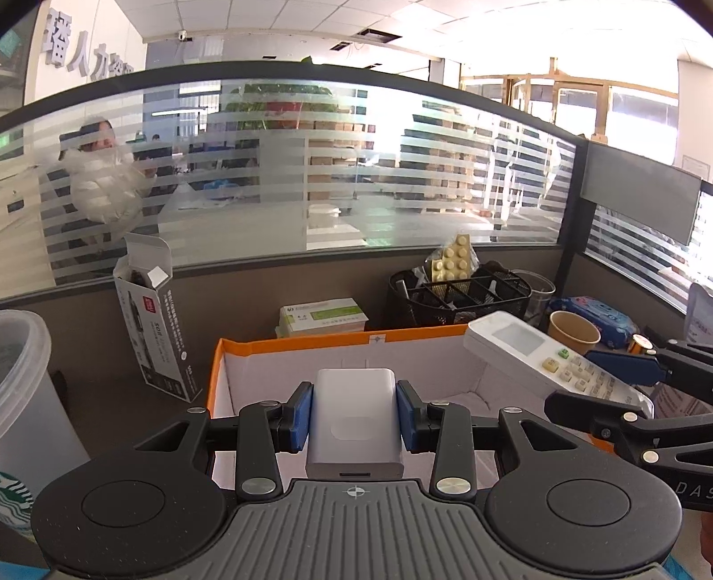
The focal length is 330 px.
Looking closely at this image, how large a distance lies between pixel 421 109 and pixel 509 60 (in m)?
5.05

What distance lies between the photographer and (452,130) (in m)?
0.37

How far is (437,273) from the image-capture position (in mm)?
437

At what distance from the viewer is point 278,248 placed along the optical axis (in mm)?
367

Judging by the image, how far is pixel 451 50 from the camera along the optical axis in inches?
147.51

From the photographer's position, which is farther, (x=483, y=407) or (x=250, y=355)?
(x=483, y=407)

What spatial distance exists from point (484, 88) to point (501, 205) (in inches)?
204.01

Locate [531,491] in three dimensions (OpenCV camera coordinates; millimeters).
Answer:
(34, 36, 52)

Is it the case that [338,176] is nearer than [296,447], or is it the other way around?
[296,447]

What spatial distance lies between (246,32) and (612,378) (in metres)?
5.08

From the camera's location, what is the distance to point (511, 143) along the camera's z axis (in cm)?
41.1

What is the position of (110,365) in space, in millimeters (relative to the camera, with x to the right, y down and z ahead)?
(-312, 72, 330)

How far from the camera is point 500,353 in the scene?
172mm

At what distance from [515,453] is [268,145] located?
13.30 inches

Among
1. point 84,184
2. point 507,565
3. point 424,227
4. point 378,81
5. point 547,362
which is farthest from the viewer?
point 424,227

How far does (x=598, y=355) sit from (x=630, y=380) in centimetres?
2.9

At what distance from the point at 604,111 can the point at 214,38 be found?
16.483ft

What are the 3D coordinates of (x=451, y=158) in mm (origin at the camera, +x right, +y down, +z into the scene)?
(122, -196, 391)

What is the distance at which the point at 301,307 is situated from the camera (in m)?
0.40

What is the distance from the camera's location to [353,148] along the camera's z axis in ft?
1.12

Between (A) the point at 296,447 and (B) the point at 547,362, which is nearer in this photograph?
(A) the point at 296,447

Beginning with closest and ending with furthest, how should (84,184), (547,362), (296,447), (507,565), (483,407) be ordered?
(507,565) → (296,447) → (547,362) → (84,184) → (483,407)

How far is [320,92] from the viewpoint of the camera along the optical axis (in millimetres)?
293
